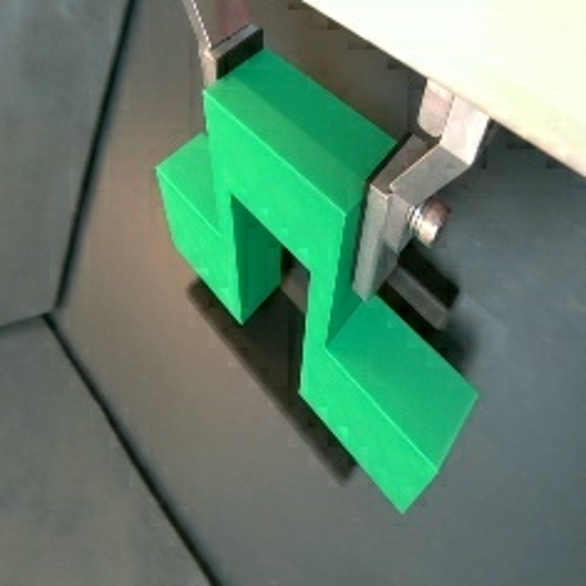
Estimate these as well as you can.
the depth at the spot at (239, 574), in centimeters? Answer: 28.1 cm
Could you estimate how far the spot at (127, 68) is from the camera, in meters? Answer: 0.284 m
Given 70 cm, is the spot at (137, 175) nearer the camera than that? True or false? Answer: true
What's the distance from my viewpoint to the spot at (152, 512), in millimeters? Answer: 302 mm
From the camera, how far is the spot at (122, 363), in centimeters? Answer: 32.0 cm
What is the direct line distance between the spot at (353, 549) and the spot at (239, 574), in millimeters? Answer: 96 mm
